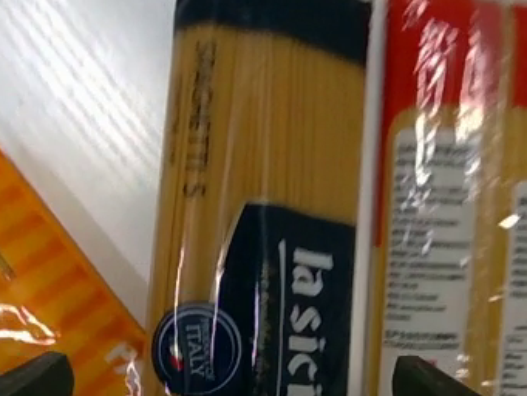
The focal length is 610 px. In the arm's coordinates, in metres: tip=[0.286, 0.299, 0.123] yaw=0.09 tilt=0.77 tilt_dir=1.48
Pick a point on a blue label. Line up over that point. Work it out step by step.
Blue label: pixel (197, 355)
Where the gripper would land: (211, 330)
Gap right in the image ≈ -0.005 m
Gap up in the image ≈ -0.008 m
Image right, in the arm's axes = (cos(yaw), sin(yaw)) = (cos(0.09), sin(0.09)) = (0.996, 0.090)
Image up, in the arm's axes = (-sin(yaw), cos(yaw)) = (-0.090, 0.996)
Move = gap right × image right + gap up × image up = -0.005 × (0.996, 0.090) + (-0.008) × (-0.090, 0.996) = (-0.004, -0.008) m
New position = tip + move = (0.286, 0.299) + (-0.004, -0.008) = (0.282, 0.291) m
Length of the move = √((-0.004)² + (-0.008)²) = 0.009 m
Already lined up (within 0.02 m)? 0.009 < 0.02, so yes
